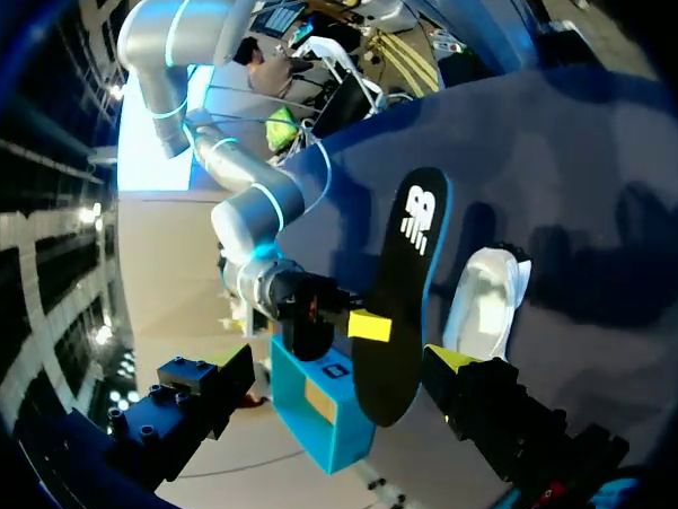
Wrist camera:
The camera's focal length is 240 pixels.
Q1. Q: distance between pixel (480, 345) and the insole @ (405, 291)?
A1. 22.8 centimetres.

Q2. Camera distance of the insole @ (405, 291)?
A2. 20.0 centimetres.

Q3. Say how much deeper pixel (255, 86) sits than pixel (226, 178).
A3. 93.8 centimetres.

